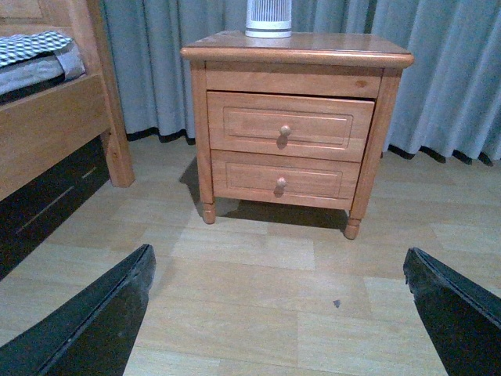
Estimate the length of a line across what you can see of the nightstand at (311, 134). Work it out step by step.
True size ~ 42.8 cm
Edges: (196, 131), (384, 137)
Size in the image = sqrt((384 - 196)**2 + (137 - 131)**2) = 188 px
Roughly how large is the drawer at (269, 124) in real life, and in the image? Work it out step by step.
True size ~ 36.0 cm
Edges: (208, 121), (367, 131)
Size in the image = sqrt((367 - 208)**2 + (131 - 121)**2) = 159 px
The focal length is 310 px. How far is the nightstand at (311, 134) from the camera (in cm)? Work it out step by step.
Distance from the camera = focal length * true size / size in the image = 310 * 42.8 / 188 = 70.6 cm
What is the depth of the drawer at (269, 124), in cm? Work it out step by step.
Distance from the camera = focal length * true size / size in the image = 310 * 36.0 / 159 = 70.2 cm
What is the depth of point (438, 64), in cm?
104.1
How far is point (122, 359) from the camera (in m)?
0.08
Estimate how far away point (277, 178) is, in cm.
78.0
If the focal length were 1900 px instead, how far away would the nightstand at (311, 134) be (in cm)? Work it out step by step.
Distance from the camera = focal length * true size / size in the image = 1900 * 42.8 / 188 = 432.6 cm
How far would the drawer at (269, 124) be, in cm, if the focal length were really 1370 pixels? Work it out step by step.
Distance from the camera = focal length * true size / size in the image = 1370 * 36.0 / 159 = 310.2 cm
